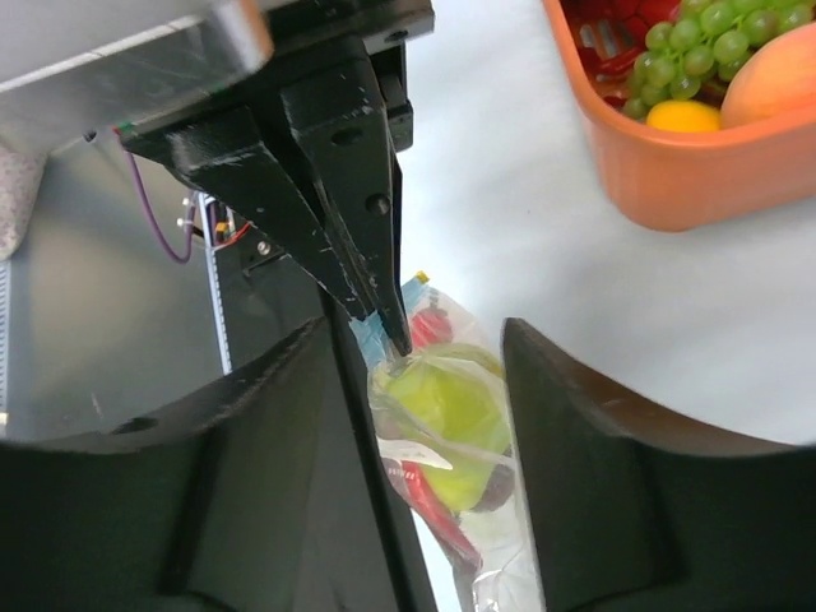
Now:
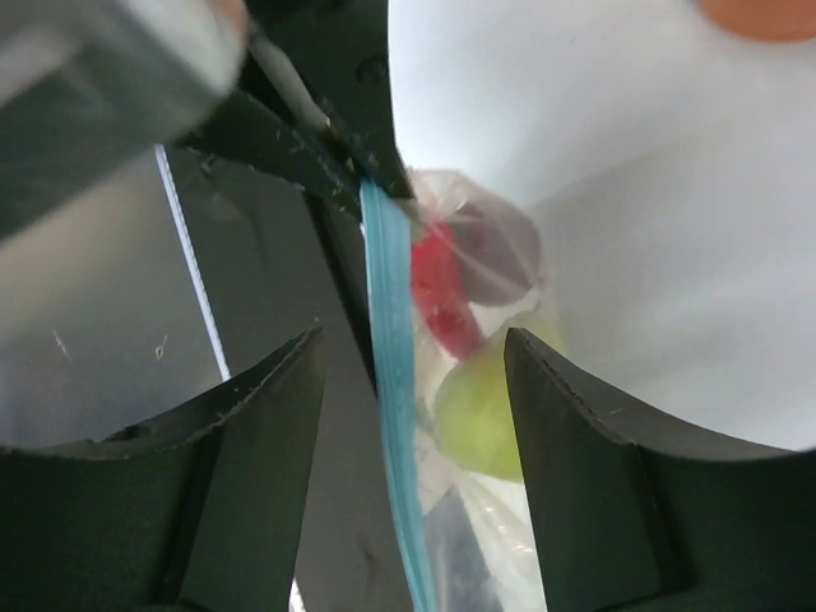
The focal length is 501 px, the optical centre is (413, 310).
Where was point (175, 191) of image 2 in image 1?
[218, 288]
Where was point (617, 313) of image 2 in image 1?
hidden
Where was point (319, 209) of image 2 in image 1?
[332, 315]
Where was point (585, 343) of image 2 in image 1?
hidden
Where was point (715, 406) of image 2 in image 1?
hidden
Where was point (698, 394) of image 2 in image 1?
hidden
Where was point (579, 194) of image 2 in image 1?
hidden
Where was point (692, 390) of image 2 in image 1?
hidden
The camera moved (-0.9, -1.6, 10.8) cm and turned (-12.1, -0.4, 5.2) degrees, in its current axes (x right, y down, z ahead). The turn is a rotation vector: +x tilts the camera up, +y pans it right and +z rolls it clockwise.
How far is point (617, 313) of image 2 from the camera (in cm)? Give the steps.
In image 1: hidden, so can't triangulate
Depth ≈ 28.2 cm
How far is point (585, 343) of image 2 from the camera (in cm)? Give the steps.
In image 1: hidden, so can't triangulate
Depth ≈ 28.8 cm
